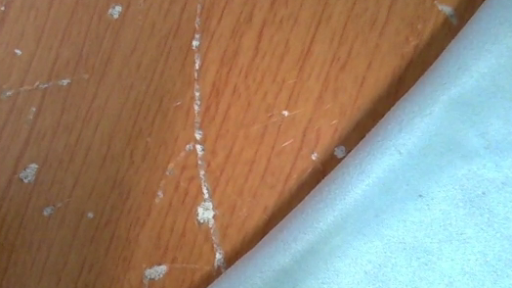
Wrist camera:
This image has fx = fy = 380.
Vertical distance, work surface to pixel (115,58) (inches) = 0.0
